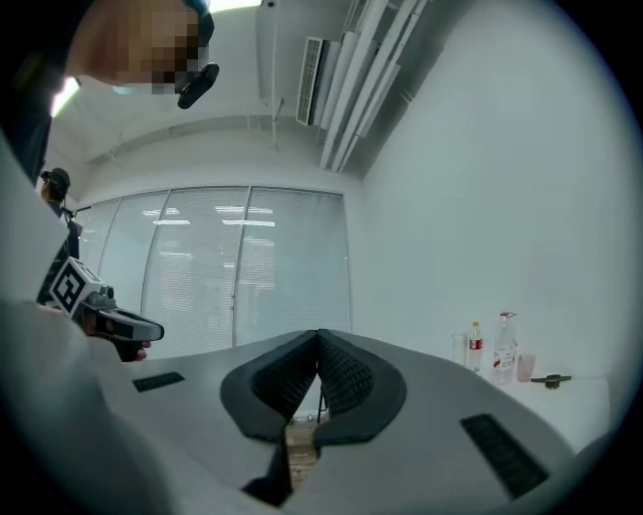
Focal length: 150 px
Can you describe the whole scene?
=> A wide-angle camera looks over a pale gripper with black jaws into a bright room with white walls, large windows with blinds, and pipes or ducts along the ceiling. On the left, one person with a blurred face leans in close, another person in a dark cap is farther back, and there is a handheld device with a black-and-white marker. On the right, bottles and a few other small items sit on a white surface against the wall.
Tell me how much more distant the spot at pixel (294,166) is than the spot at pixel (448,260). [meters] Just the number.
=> 1.12
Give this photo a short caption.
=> Gripper view of a white-walled room
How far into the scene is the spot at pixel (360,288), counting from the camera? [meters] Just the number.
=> 1.52
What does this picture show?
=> A fisheye view past a gripper's dark textured jaws shows a white room with large blind-covered windows, people at the left and a few bottles at the right.
